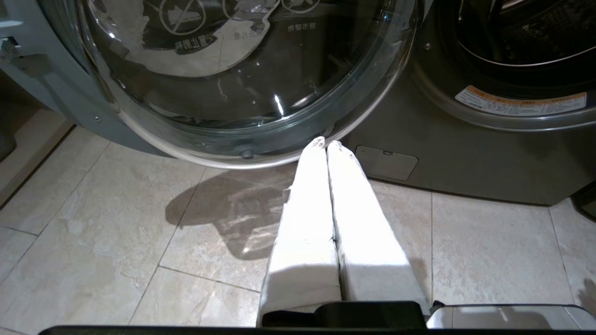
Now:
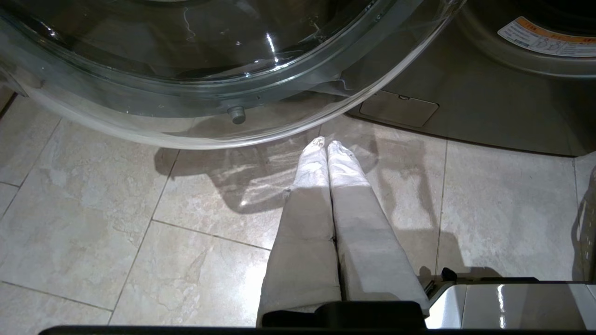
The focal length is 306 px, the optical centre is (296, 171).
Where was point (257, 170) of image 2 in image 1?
[259, 220]
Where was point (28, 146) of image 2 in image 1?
[52, 199]
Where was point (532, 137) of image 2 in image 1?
[506, 187]
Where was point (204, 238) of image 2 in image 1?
[207, 283]
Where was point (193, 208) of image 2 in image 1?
[199, 254]
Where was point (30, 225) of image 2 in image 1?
[41, 271]
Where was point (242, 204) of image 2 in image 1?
[244, 250]
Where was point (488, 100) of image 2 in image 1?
[459, 153]
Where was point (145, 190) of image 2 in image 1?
[155, 239]
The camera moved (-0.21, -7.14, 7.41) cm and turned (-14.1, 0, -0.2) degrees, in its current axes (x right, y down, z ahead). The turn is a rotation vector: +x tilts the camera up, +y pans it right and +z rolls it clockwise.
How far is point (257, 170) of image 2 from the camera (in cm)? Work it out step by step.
Match in image 1: (259, 220)
Lens distortion: small
With the camera's turn undone = (259, 220) rotated by (14.1, 0, 0.2) degrees = (259, 144)
Disparity in y = 144 − 170 = -26 px
Pixels from centre = 144 − 171 = -27 px
Depth = (focal length × move down − pixels from centre × move ahead) ÷ disparity = (306 × (-7.14) − (-27) × 7.41) ÷ (-26) = (-2184.84 − (-200.07)) ÷ (-26) = -1984.77 ÷ (-26) = 76.3 cm
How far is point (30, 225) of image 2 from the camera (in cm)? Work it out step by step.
Match in image 1: (41, 271)
Lens distortion: small
With the camera's turn undone = (41, 271) rotated by (14.1, 0, 0.2) degrees = (53, 192)
Disparity in y = 192 − 225 = -33 px
Pixels from centre = 192 − 171 = 21 px
Depth = (focal length × move down − pixels from centre × move ahead) ÷ disparity = (306 × (-7.14) − 21 × 7.41) ÷ (-33) = (-2184.84 − 155.61) ÷ (-33) = -2340.45 ÷ (-33) = 70.9 cm
